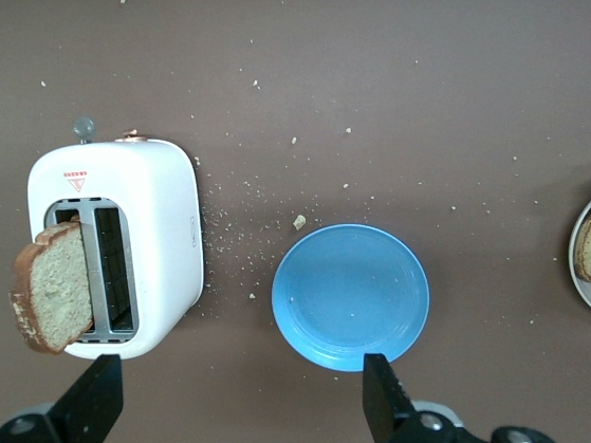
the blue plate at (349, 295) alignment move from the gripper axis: right by 11 centimetres and down by 9 centimetres
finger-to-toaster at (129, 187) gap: 26 centimetres
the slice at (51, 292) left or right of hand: left
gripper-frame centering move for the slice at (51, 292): left by 18 centimetres and down by 3 centimetres
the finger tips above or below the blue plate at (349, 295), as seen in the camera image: below
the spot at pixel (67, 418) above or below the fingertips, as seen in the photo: below
